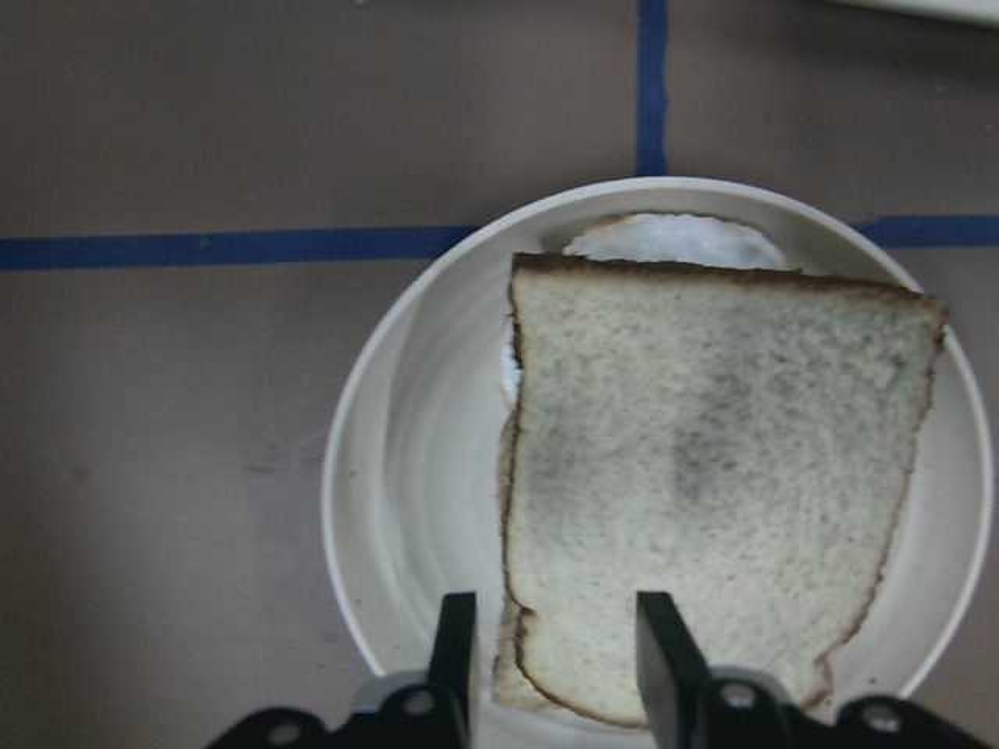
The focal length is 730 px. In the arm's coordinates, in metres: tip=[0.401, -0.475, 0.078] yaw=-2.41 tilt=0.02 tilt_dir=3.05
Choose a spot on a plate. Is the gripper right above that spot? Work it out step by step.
Plate: pixel (411, 503)
Where the gripper would land: (542, 558)
Gap right in the image ~ -0.039 m
Gap up in the image ~ 0.008 m
Image right, in the arm's axes = (cos(yaw), sin(yaw)) = (cos(-2.41), sin(-2.41)) = (-0.744, -0.668)
Image up, in the arm's axes = (-sin(yaw), cos(yaw)) = (0.668, -0.744)
Move = gap right * image right + gap up * image up = -0.039 * (-0.744, -0.668) + 0.008 * (0.668, -0.744) = (0.034, 0.020) m
Target = tip + move = (0.401, -0.475) + (0.034, 0.020) = (0.435, -0.455) m
Distance to move = sqrt(0.034**2 + 0.020**2) = 0.039 m
Lined up (within 0.02 m)? 0.039 >= 0.02, so no
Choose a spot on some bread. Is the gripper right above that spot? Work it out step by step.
Bread: pixel (715, 422)
Where the gripper would land: (542, 558)
Gap right in the image ~ 0.045 m
Gap up in the image ~ 0.041 m
Image right, in the arm's axes = (cos(yaw), sin(yaw)) = (cos(-2.41), sin(-2.41)) = (-0.744, -0.668)
Image up, in the arm's axes = (-sin(yaw), cos(yaw)) = (0.668, -0.744)
Move = gap right * image right + gap up * image up = 0.045 * (-0.744, -0.668) + 0.041 * (0.668, -0.744) = (-0.006, -0.061) m
Target = tip + move = (0.401, -0.475) + (-0.006, -0.061) = (0.395, -0.536) m
Distance to move = sqrt((-0.006)**2 + (-0.061)**2) = 0.061 m
Lined up (within 0.02 m)? 0.061 >= 0.02, so no
